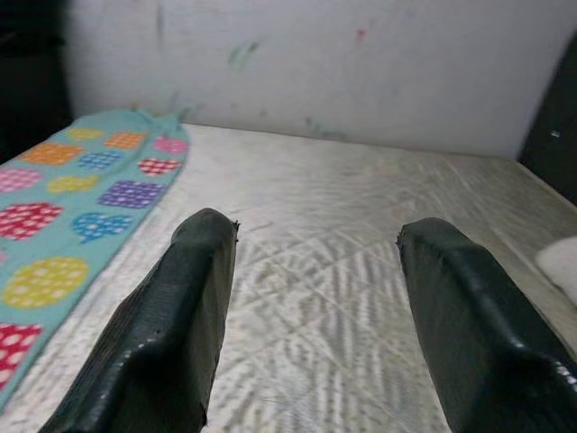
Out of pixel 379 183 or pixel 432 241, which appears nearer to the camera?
pixel 432 241

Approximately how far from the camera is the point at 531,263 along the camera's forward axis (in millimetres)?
842

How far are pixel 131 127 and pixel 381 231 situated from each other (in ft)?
3.14

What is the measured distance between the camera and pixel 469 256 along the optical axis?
73mm

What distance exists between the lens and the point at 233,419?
0.47 metres

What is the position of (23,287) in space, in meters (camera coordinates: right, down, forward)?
(-0.464, 0.131, 0.637)

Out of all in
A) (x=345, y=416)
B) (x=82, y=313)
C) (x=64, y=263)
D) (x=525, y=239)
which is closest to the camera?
(x=345, y=416)

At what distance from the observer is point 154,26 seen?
133.0 centimetres

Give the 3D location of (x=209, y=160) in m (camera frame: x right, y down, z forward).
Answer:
(-0.253, -0.167, 1.168)

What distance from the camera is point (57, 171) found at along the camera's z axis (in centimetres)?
100.0

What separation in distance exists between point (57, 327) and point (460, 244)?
2.156ft

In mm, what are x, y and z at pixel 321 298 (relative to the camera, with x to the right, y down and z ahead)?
(60, 159, 675)

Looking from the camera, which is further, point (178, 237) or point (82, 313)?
point (82, 313)

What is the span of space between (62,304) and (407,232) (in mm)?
672

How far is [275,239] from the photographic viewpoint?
0.82 m

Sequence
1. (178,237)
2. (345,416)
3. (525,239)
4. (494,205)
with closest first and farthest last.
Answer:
(178,237) < (345,416) < (525,239) < (494,205)

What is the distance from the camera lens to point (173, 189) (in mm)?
980

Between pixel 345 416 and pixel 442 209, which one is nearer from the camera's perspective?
pixel 345 416

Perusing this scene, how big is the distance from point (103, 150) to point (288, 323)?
0.87 m

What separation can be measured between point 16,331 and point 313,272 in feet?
1.65

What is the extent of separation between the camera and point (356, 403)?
503 millimetres

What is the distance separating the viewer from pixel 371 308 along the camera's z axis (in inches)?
26.13

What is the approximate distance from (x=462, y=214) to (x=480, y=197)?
15.3cm
